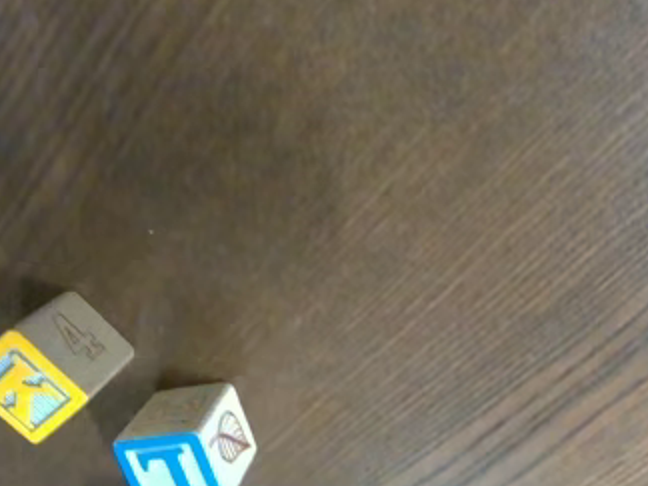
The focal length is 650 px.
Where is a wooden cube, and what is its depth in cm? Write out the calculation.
Location: (59, 357)
Endpoints: (12, 330), (84, 402)
Size in pixels = sqrt((84 - 12)^2 + (402 - 330)^2) = 102 px
Real size ≈ 2.9 cm
Depth = focal length * real size / size in pixels = 650 * 2.9 / 102 = 18.5 cm
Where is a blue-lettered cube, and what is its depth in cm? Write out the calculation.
Location: (185, 447)
Endpoints: (119, 459), (254, 443)
Size in pixels = sqrt((254 - 119)^2 + (459 - 443)^2) = 136 px
Real size ≈ 4.4 cm
Depth = focal length * real size / size in pixels = 650 * 4.4 / 136 = 21.0 cm
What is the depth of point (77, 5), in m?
0.182
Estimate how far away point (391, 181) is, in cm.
19.3
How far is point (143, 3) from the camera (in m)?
0.180
